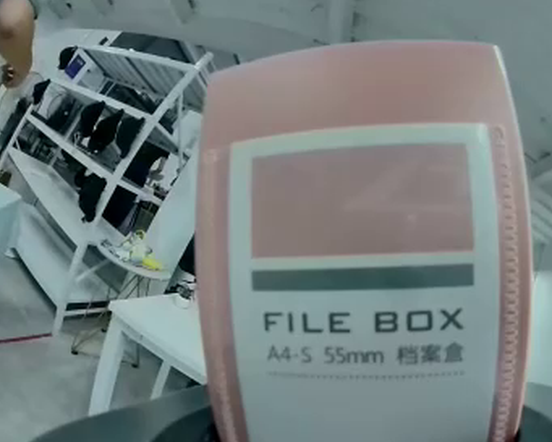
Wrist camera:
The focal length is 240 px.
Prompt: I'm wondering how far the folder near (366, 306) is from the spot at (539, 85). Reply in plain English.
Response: Straight-line distance, the spot at (539, 85) to the folder near (366, 306): 2101 millimetres.

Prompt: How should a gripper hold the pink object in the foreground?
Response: Grip it gently but firmly by its sides so the casing doesn't get crushed or slip.

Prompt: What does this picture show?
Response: A pink file box with a pale label is close to the camera, with a white table, a small round seat or table and a white rack of dark items behind it.

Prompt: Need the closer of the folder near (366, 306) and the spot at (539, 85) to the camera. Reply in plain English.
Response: In the depth comparison of the folder near (366, 306) and the spot at (539, 85), the closer one is the folder near (366, 306).

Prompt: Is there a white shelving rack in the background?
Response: Yes, a white rack with dark items on it stands in the background.

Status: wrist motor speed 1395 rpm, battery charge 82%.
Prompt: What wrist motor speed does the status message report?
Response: The wrist motor speed is reported as 1395 rpm.

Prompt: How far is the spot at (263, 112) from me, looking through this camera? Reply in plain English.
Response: The depth of the spot at (263, 112) is 67 millimetres.

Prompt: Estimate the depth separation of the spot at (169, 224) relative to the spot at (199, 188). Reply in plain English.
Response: The distance from the camera to the spot at (169, 224) exceeds that to the spot at (199, 188) by 1721 millimetres.

